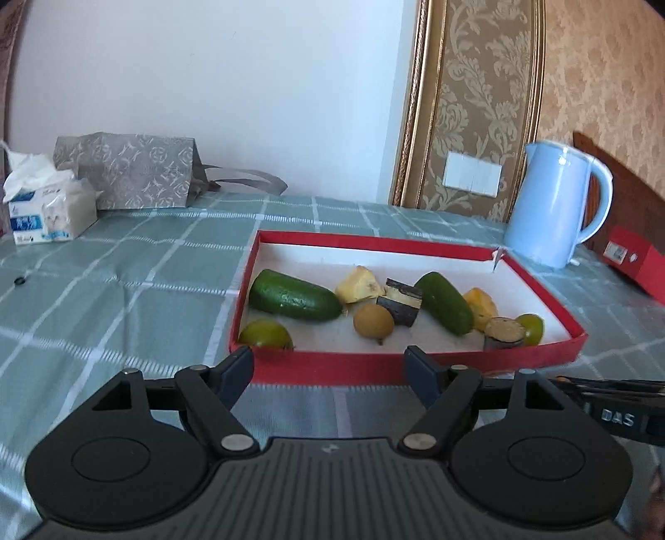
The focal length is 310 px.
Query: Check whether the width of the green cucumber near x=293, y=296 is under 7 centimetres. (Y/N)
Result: Y
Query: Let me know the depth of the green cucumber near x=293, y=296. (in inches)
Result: That's 9.3 inches.
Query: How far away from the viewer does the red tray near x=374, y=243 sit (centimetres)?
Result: 35.3 centimetres.
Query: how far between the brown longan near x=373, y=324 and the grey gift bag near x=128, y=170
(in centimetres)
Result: ~45.9 centimetres
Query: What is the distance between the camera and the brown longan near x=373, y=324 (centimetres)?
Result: It's 23.0 centimetres away.
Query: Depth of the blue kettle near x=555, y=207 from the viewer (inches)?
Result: Approximately 17.8 inches.
